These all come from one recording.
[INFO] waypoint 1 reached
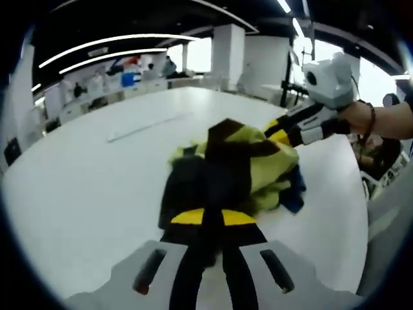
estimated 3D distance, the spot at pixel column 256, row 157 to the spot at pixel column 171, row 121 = 31.7cm
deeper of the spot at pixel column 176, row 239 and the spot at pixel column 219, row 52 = The spot at pixel column 219, row 52
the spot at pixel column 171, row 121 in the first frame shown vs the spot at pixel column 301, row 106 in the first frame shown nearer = The spot at pixel column 301, row 106 in the first frame shown
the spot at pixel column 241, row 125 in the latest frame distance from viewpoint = 13.3cm
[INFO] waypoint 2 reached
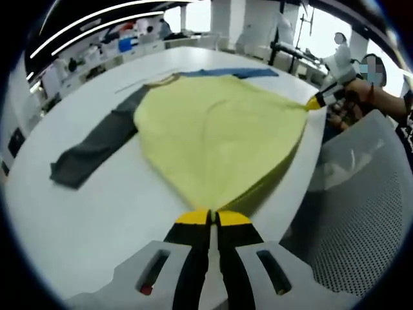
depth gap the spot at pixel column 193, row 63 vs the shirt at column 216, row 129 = 29.7cm
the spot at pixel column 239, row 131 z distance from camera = 23.4cm
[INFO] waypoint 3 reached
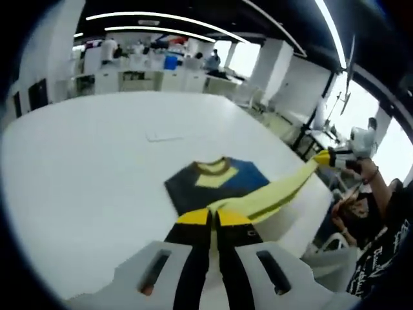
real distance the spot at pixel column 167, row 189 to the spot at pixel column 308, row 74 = 530.8cm
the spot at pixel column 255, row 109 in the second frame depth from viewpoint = 28.2cm
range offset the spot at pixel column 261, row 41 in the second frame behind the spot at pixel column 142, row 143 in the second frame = 303.2cm
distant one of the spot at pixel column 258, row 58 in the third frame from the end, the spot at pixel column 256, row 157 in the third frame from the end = The spot at pixel column 258, row 58 in the third frame from the end
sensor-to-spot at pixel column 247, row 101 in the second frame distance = 30.4cm
